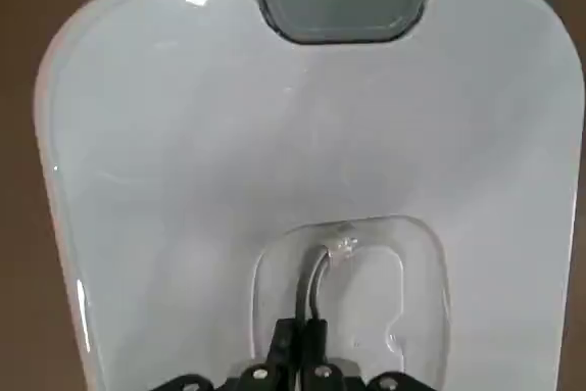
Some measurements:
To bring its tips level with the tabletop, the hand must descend 17.4cm.
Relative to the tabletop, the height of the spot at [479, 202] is 14.0cm.
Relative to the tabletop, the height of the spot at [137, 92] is 14.8cm.
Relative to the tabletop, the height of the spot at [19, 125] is 0.0cm.
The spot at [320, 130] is 14.3cm above the tabletop.
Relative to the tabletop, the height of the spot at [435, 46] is 14.6cm.
